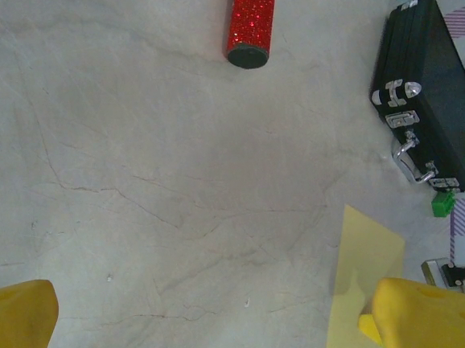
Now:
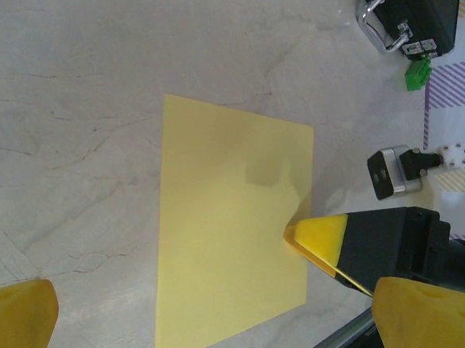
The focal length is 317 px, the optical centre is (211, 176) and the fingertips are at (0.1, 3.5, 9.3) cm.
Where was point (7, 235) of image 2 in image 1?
[154, 281]
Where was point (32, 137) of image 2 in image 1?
[181, 216]
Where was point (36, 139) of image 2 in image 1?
[182, 218]
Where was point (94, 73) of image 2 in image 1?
[220, 179]
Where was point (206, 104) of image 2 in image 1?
[282, 208]
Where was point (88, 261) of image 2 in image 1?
[193, 312]
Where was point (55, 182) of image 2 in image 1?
[186, 249]
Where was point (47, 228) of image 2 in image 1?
[175, 281]
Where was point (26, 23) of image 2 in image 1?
[192, 145]
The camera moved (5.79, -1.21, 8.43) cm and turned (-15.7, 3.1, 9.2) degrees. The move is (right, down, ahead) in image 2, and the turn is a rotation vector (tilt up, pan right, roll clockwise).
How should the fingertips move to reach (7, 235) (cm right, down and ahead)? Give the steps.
Match in image 1: (154, 281)
Lens distortion: small
Without the rotation = (154, 281) rotated by (15.7, -3.1, -9.2) degrees = (150, 200)
Parallax in x = 150 - 7 = 143 px
Pixels from centre = 150 - 211 = -61 px
Depth = (focal length × move right - pixels from centre × move ahead) / parallax = (317 × 5.79 - (-61) × 8.43) / 143 = (1835.43 - (-514.23)) / 143 = 2349.66 / 143 = 16.4 cm
Right of the camera ≈ -10.7 cm
Down from the camera ≈ 3.1 cm
From the fingertips = (right, down, depth) - fingertips = (-10.7, 3.1, 16.4) - (0.1, 3.5, 9.3) = (-10.8, -0.4, 7.1) cm
If I closed now, would that point be between the fingertips? no
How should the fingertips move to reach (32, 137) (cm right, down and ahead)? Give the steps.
Match in image 1: (181, 216)
Lens distortion: small
Without the rotation = (181, 216) rotated by (15.7, -3.1, -9.2) degrees = (163, 135)
Parallax in x = 163 - 32 = 131 px
Pixels from centre = 163 - 211 = -48 px
Depth = (focal length × move right - pixels from centre × move ahead) / parallax = (317 × 5.79 - (-48) × 8.43) / 131 = (1835.43 - (-404.64)) / 131 = 2240.07 / 131 = 17.1 cm
Right of the camera = (x - centre x) × depth / focal length = (32 - 211) × 17.1 / 317 = -9.7 cm
Down from the camera = (y - centre y) × depth / focal length = (137 - 176) × 17.1 / 317 = -2.1 cm
From the fingertips = (right, down, depth) - fingertips = (-9.7, -2.1, 17.1) - (0.1, 3.5, 9.3) = (-9.8, -5.6, 7.8) cm
If I closed now, would that point be between the fingertips? no
